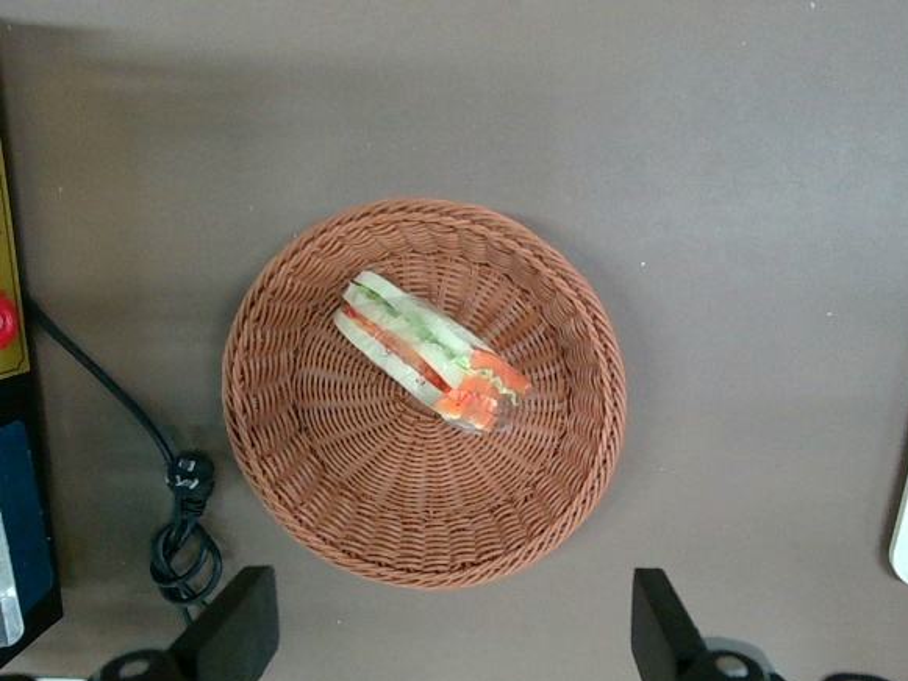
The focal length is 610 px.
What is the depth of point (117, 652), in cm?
55.8
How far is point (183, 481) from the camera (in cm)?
48.7
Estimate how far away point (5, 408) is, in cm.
44.7
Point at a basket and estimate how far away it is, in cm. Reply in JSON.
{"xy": [414, 500], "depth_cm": 50.4}
